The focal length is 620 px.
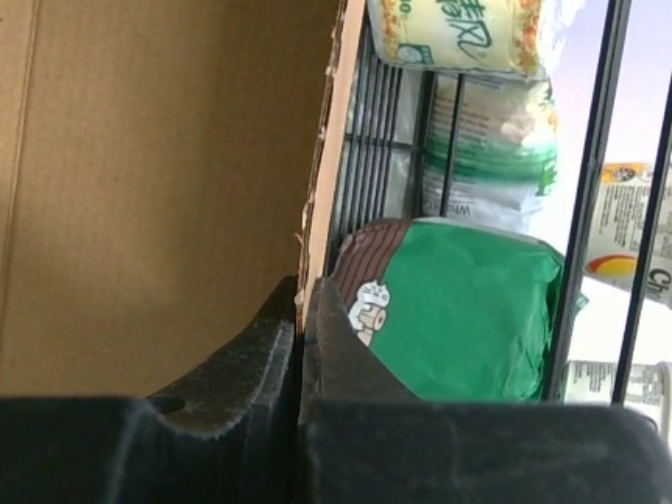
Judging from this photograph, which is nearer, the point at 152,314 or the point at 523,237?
the point at 152,314

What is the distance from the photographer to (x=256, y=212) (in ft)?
0.513

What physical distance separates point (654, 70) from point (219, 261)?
1.812ft

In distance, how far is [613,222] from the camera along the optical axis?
322 millimetres

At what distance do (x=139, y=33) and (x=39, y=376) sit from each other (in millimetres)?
97

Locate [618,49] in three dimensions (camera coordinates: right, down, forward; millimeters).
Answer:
(125, -90, 266)

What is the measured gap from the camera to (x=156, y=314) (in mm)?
163

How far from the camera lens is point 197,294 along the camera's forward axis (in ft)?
0.528

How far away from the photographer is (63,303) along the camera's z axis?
0.165m

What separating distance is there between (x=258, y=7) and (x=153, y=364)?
0.097m

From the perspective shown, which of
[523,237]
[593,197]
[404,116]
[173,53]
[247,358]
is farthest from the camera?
[404,116]

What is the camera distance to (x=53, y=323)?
0.166 metres

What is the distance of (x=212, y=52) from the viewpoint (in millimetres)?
153

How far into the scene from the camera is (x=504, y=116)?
433 millimetres

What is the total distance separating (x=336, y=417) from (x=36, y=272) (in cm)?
15.3

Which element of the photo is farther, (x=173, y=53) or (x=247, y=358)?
(x=173, y=53)

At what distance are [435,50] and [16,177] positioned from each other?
23.1 cm

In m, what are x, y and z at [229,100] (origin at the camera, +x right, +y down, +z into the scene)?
(-0.027, -0.039, 0.154)

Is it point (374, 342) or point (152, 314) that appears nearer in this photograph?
point (152, 314)

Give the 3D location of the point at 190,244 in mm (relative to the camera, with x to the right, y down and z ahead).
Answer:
(-38, -2, 159)

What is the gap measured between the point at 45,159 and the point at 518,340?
22.8 centimetres

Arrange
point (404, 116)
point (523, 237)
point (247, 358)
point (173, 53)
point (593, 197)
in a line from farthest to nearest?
1. point (404, 116)
2. point (523, 237)
3. point (593, 197)
4. point (173, 53)
5. point (247, 358)

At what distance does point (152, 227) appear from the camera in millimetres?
160
